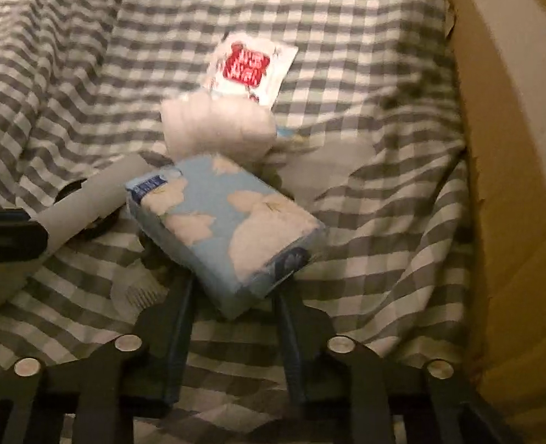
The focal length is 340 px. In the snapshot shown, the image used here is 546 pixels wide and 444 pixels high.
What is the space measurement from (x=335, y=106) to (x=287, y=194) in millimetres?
74

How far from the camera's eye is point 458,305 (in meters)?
0.123

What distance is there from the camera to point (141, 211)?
0.125 metres

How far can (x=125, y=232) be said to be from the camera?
15.9 centimetres

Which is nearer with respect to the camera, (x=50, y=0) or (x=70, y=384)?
(x=70, y=384)

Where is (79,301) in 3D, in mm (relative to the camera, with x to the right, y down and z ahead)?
(-93, 41, 143)

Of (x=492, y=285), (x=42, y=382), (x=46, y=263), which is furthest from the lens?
(x=46, y=263)

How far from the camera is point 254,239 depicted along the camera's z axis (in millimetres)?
112

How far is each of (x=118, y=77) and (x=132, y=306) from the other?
0.624 ft

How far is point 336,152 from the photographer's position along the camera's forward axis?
7.34 inches

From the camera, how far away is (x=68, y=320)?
136 millimetres

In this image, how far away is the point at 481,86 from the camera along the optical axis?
0.390ft

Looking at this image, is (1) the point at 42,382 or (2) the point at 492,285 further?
(2) the point at 492,285

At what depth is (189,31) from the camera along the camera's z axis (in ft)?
0.766

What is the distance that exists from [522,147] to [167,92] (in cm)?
22.6

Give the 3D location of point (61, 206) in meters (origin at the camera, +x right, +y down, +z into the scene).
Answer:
(-0.100, -0.006, 0.139)

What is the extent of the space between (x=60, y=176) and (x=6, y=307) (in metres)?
0.103

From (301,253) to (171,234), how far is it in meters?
0.045

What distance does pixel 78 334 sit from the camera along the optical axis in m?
0.132

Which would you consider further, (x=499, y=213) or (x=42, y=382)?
(x=499, y=213)

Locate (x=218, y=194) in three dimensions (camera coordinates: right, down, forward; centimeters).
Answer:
(-2.0, -1.0, 12.6)

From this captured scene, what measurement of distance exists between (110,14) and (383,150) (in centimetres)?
26.2

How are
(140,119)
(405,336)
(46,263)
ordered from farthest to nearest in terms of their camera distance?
1. (140,119)
2. (46,263)
3. (405,336)
